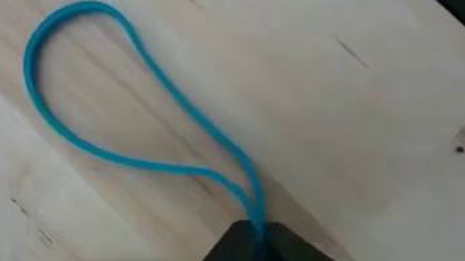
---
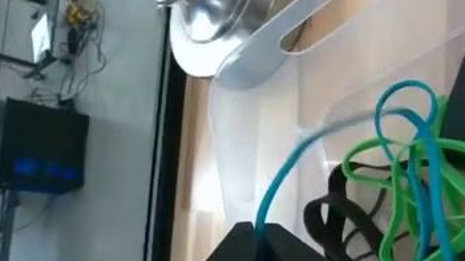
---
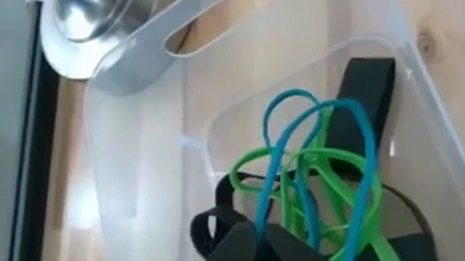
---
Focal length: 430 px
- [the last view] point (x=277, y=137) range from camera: 9.3 inches
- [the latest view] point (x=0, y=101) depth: 79.8 inches
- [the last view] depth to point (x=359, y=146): 7.2 inches
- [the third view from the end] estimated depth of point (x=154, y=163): 4.1 inches
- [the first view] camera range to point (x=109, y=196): 4.1 inches
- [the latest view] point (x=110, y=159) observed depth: 11.9 inches
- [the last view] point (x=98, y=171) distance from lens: 12.1 inches
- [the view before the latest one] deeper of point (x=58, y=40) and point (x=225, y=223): point (x=58, y=40)
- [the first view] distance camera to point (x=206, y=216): 4.1 inches
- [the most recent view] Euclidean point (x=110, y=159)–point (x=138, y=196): 1.6 inches
